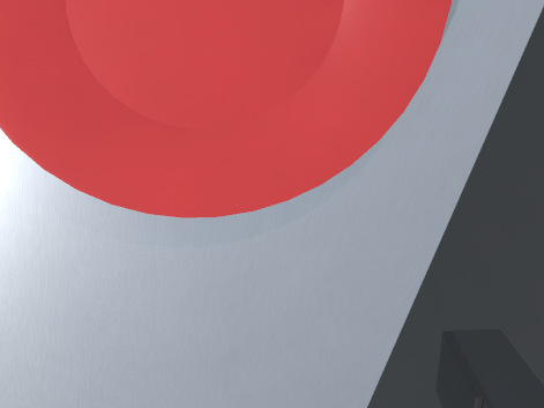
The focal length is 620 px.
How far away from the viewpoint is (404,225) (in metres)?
0.377

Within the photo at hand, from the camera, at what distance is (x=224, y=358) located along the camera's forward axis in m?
0.418

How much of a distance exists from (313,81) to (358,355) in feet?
0.728

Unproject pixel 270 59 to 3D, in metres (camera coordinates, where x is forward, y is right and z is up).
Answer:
(0.292, -0.001, 0.069)

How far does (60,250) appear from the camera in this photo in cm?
33.8

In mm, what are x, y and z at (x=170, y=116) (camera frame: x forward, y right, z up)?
(299, -50, 43)

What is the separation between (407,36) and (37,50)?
0.167 meters

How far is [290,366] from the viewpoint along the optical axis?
1.430 feet

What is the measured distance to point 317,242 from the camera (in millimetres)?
371

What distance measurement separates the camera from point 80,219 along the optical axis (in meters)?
0.329

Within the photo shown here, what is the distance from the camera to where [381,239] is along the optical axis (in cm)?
38.1

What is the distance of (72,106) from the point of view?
280mm
